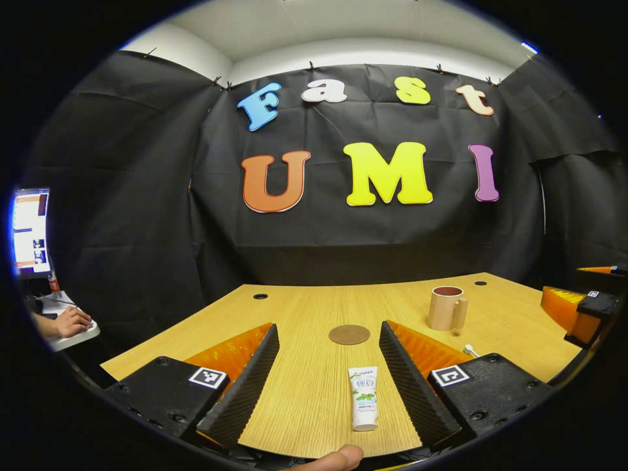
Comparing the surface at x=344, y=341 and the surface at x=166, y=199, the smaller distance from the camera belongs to the surface at x=344, y=341.
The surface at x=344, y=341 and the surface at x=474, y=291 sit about 0.49 meters from each other.
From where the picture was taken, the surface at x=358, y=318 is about 0.48 meters away.
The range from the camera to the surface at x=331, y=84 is 0.76 meters.
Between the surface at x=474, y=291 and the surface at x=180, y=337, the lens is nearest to the surface at x=180, y=337.
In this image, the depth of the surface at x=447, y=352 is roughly 0.08 meters.
